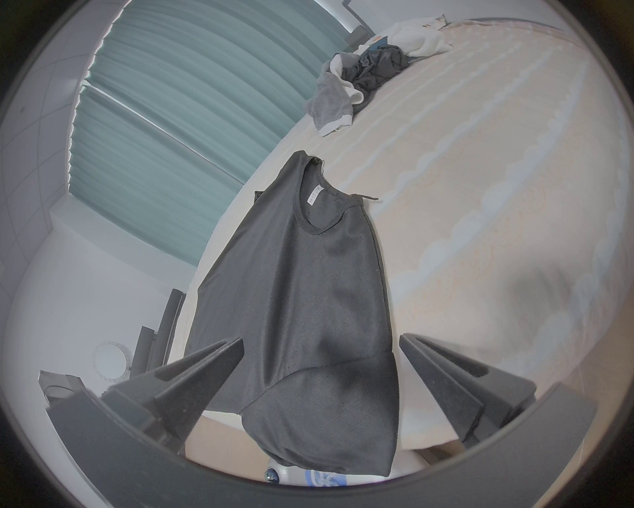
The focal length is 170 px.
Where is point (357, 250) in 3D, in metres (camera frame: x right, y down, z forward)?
(0.034, -0.003, 0.141)

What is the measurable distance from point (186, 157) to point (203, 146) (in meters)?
0.23

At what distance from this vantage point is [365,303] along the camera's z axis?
115 millimetres

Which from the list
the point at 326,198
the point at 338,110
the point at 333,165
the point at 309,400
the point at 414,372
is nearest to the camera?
the point at 414,372

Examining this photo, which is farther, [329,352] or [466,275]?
[329,352]

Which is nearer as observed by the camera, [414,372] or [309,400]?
[414,372]

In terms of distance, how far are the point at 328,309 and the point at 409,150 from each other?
0.587ft

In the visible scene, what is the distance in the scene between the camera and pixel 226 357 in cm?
7.2

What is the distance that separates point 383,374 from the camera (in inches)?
3.30

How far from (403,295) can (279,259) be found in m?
0.15

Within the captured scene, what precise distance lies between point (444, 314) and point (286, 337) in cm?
13.5

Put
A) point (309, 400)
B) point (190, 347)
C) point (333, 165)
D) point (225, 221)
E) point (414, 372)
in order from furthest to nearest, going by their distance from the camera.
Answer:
point (225, 221) → point (190, 347) → point (333, 165) → point (309, 400) → point (414, 372)

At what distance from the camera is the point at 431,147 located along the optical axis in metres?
0.13

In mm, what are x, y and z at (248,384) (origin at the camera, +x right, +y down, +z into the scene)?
(-79, 149, 159)

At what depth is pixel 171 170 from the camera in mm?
1342

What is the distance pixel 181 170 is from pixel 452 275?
2160 mm

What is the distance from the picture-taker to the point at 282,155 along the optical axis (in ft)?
2.10

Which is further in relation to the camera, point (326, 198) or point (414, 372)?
point (326, 198)

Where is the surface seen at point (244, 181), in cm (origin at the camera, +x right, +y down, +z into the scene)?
(-75.4, -75.2, 161.6)

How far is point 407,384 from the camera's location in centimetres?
7.4

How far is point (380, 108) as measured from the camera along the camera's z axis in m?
0.24

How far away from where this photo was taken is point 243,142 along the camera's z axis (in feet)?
4.39

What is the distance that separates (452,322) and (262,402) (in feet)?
0.57
